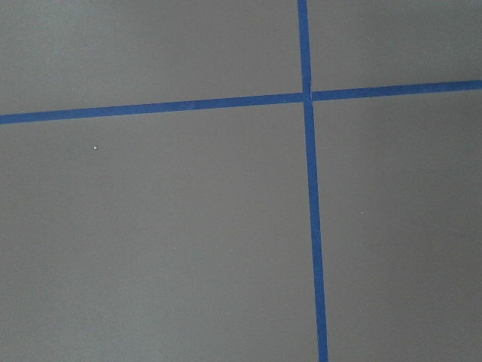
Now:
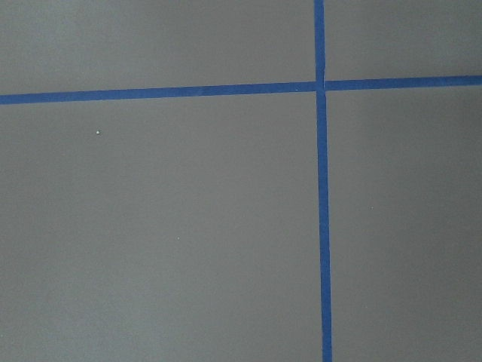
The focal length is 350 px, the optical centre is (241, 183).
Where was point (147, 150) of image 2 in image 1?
[142, 163]
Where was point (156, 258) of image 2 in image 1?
[153, 267]
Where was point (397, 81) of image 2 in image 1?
[381, 90]
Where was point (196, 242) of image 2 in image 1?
[192, 251]
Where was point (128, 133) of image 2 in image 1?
[124, 147]
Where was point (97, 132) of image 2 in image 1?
[95, 147]
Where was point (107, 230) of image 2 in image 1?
[106, 241]
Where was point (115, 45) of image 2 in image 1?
[110, 64]
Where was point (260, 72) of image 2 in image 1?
[249, 85]
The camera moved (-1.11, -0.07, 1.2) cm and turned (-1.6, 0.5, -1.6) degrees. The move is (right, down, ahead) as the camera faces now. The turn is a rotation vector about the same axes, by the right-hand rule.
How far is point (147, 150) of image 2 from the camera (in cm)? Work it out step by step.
Match in image 1: (142, 163)
Lens distortion: small
Corrected for the turn = (142, 163) rotated by (1.6, -0.5, 1.6) degrees = (139, 150)
Parallax in x = 139 - 147 = -8 px, too small to triangulate
Depth ≈ 36.4 cm
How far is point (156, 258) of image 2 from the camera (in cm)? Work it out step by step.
Match in image 1: (153, 267)
Lens distortion: small
Corrected for the turn = (153, 267) rotated by (1.6, -0.5, 1.6) degrees = (148, 254)
Parallax in x = 148 - 156 = -8 px, too small to triangulate
Depth ≈ 36.7 cm
